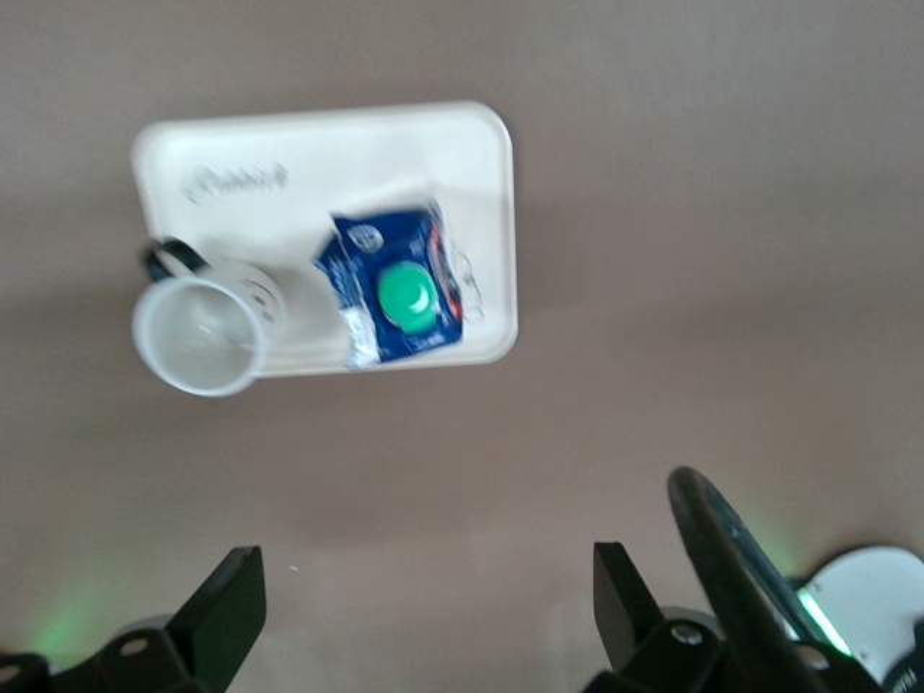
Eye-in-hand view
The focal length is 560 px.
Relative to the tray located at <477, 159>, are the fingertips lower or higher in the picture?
The fingertips are lower in the picture.
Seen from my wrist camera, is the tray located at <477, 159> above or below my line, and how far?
Around 181 millimetres up, I think.
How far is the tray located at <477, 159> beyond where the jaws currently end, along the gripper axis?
Looks like 324 millimetres.
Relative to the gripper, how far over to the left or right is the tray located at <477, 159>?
From here, 24 millimetres to the right.
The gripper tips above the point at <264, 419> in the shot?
No.
